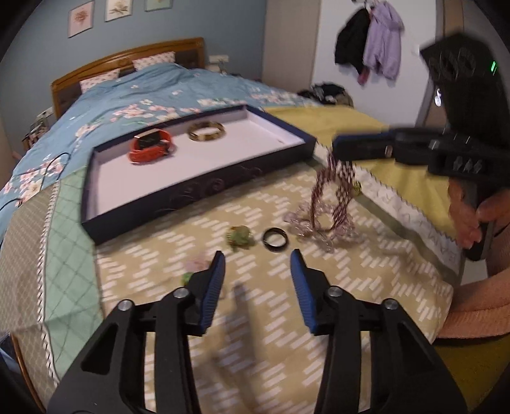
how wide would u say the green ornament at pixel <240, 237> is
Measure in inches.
0.9 in
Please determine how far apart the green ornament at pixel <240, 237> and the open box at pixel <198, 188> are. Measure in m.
0.066 m
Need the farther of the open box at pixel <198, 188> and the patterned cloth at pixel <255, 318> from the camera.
the open box
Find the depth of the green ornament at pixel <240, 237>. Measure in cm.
16.0 cm
